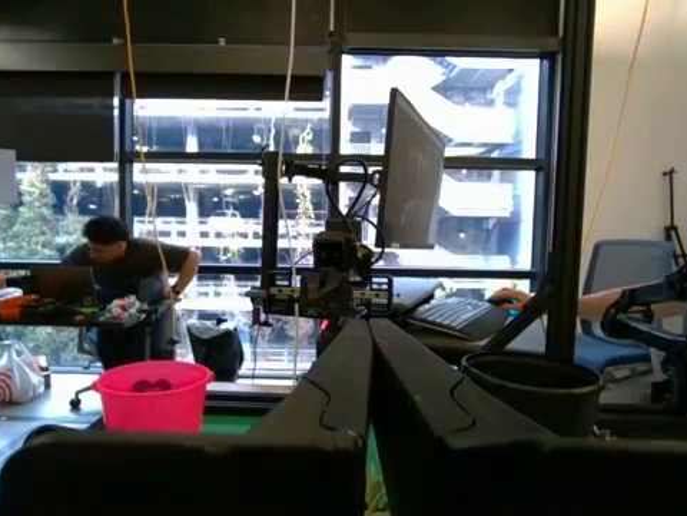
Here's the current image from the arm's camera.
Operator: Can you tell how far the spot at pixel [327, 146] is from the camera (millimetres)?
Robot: 3321
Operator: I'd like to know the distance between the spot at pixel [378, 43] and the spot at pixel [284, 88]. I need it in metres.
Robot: 0.716
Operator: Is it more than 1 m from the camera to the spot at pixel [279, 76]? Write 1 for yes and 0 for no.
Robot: 1
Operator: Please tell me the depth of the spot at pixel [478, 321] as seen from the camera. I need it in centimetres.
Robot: 123.1
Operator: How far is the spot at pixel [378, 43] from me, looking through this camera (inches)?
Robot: 126.7
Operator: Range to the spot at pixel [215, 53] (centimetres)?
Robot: 309.5
